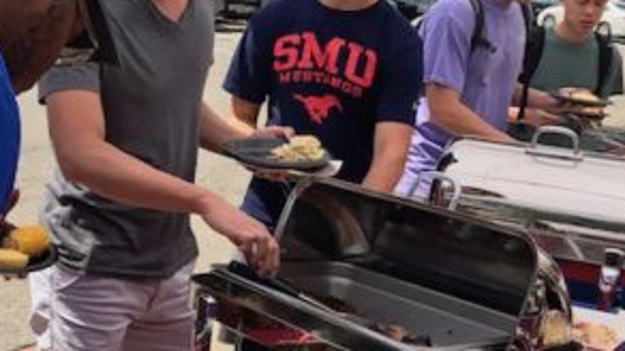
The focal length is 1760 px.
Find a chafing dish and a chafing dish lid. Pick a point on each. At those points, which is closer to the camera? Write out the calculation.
Chafing dish: at (397, 334), depth ≈ 249.0 cm
Chafing dish lid: at (409, 242), depth ≈ 278.9 cm
Depths: 249.0 < 278.9
Closer: chafing dish
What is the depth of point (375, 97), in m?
3.515
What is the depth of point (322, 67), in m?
3.526
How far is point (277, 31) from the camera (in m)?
3.611
